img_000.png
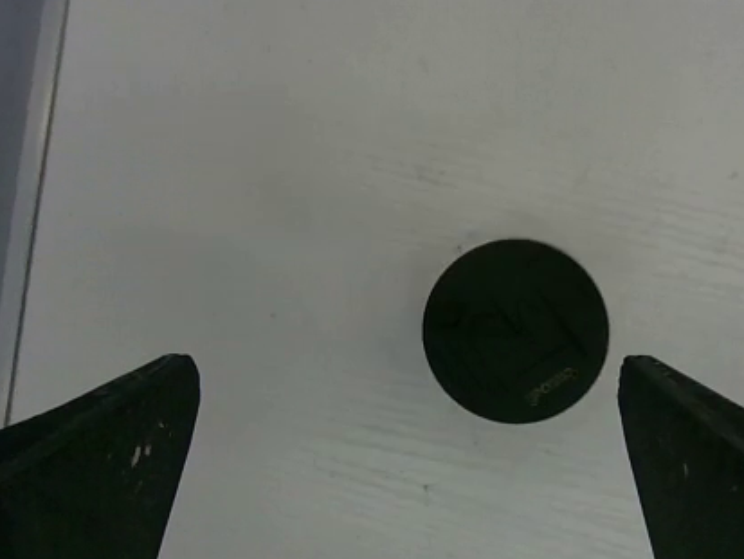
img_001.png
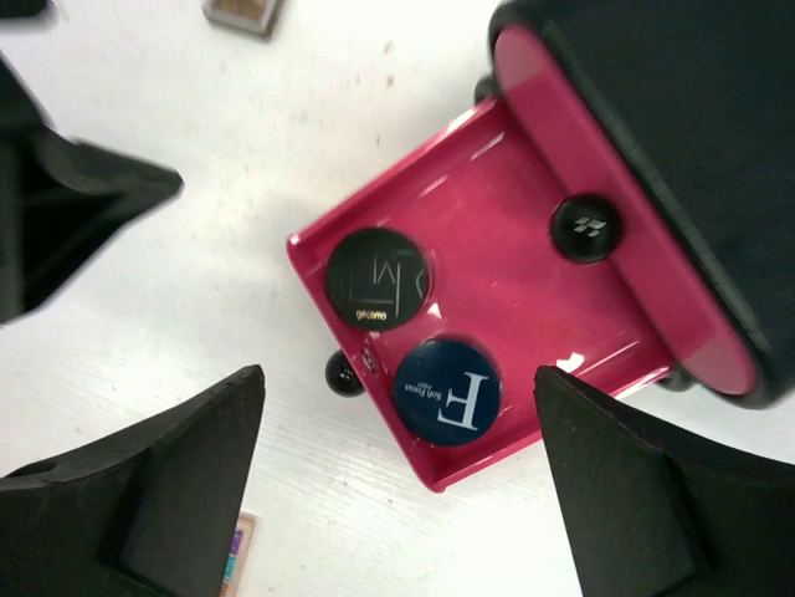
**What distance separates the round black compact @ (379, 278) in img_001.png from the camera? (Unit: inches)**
11.1 in

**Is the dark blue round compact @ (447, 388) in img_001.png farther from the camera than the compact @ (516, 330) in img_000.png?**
Yes

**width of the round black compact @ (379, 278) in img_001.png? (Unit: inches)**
2.4 in

